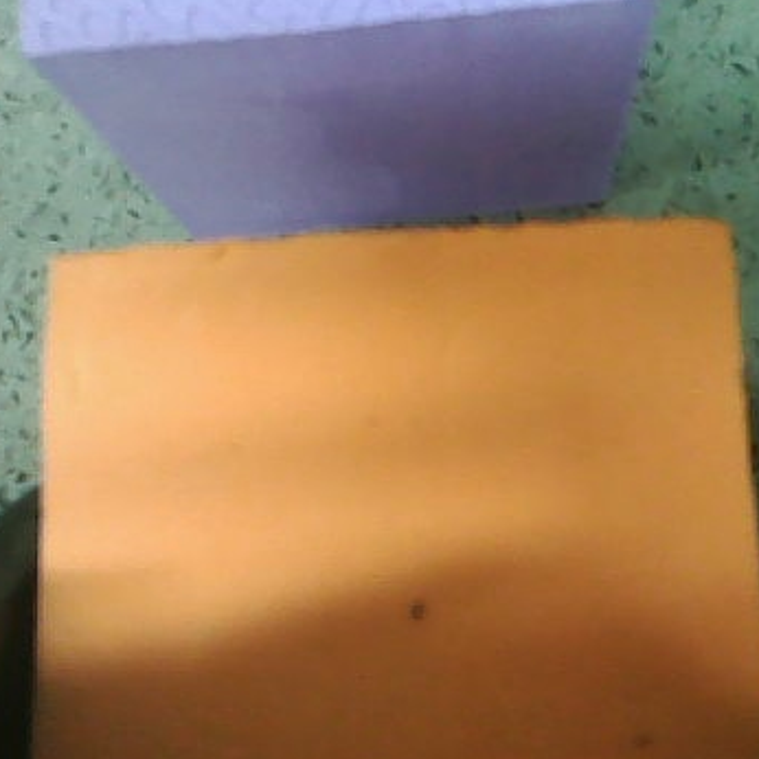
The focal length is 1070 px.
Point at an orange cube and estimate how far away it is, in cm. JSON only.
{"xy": [400, 525], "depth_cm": 8.5}
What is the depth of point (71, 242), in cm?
15.9
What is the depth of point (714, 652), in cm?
8.2
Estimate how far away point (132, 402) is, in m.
0.088
